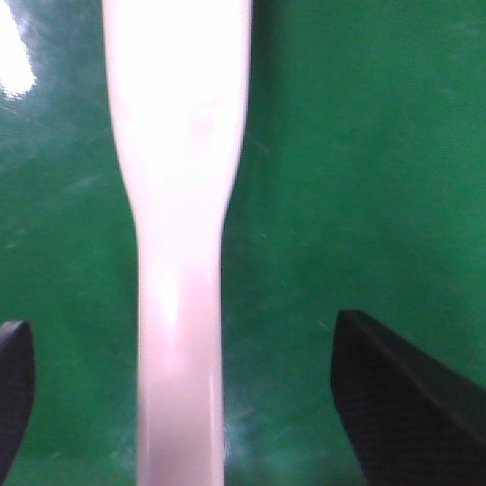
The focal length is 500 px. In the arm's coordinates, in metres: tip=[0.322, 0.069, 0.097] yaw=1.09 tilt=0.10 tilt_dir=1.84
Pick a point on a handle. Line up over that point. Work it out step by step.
Handle: at (178, 203)
Going straight down, the gripper lands at: (173, 306)
Gap right in the image ≈ 0.002 m
Gap up in the image ≈ 0.029 m
Image right, in the arm's axes = (cos(yaw), sin(yaw)) = (cos(1.09), sin(1.09)) = (0.462, 0.887)
Image up, in the arm's axes = (-sin(yaw), cos(yaw)) = (-0.887, 0.462)
Move = gap right × image right + gap up × image up = 0.002 × (0.462, 0.887) + 0.029 × (-0.887, 0.462) = (-0.025, 0.015) m
New position = tip + move = (0.322, 0.069) + (-0.025, 0.015) = (0.297, 0.084) m
Length of the move = √((-0.025)² + 0.015²) = 0.029 m
Lined up before the move (within 0.02 m)? 0.029 ≥ 0.02, so no
